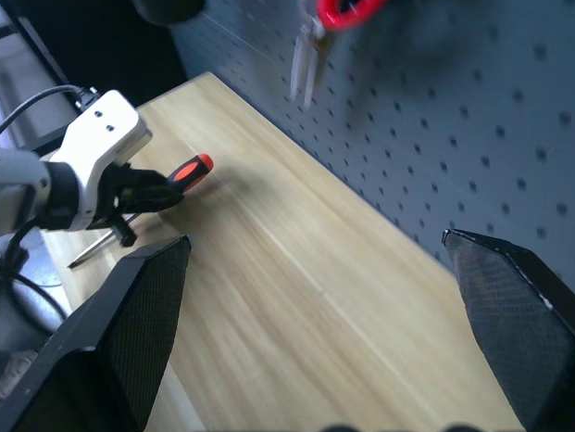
the spot at pixel (190, 343) z distance from camera:
30.9 centimetres
the spot at pixel (506, 20) z distance from camera:
17.3 centimetres
the spot at pixel (500, 293) z distance from camera:
7.9 centimetres
